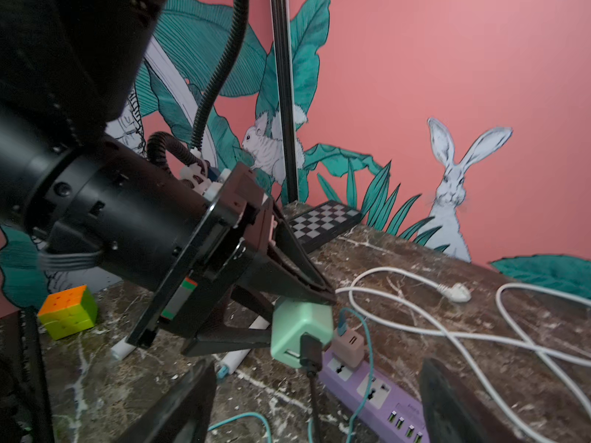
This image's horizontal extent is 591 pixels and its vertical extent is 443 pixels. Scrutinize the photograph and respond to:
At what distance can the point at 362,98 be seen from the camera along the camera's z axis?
63.6cm

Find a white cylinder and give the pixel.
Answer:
(234,357)

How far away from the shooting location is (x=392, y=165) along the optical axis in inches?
24.89

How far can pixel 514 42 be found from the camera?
1.340 feet

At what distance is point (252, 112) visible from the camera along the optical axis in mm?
745

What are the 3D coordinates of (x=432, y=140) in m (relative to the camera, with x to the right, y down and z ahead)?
(0.314, -0.171, 0.544)

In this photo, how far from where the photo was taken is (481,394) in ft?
1.023

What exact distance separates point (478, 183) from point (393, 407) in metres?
0.454

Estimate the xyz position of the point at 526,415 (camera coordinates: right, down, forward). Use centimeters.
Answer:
(29.5, 23.1, 28.5)

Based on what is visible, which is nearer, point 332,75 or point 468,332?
point 468,332

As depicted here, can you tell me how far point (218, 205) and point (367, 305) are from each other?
0.423 metres

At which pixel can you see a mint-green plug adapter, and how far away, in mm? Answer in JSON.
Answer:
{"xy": [297, 329], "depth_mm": 146}

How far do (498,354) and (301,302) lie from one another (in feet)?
1.305

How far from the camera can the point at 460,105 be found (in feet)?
1.604

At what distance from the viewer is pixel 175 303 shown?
0.127m

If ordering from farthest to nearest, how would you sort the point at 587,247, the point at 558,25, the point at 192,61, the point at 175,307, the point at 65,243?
the point at 192,61, the point at 587,247, the point at 558,25, the point at 175,307, the point at 65,243

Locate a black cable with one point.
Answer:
(310,351)

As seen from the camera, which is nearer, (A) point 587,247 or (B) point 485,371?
(B) point 485,371

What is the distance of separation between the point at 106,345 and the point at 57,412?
0.098 metres

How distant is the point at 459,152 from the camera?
0.514 metres
